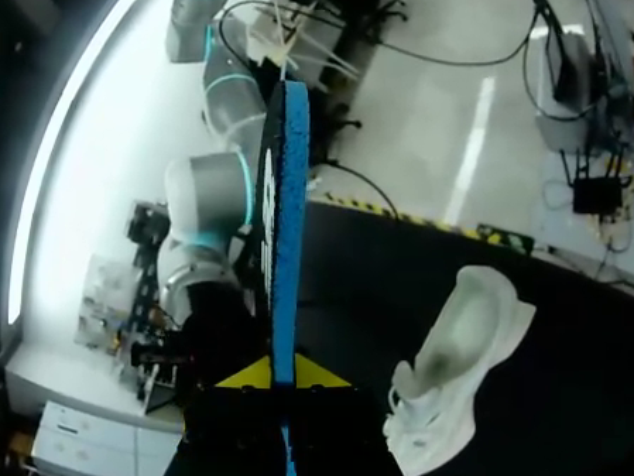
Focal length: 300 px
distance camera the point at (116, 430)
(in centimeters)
209.5 cm.

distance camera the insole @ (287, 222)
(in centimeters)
7.6 cm.

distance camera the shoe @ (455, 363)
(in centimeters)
29.0 cm.

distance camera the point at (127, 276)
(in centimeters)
236.8 cm.

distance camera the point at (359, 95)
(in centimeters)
250.1 cm.

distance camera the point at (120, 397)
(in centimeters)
252.7 cm.

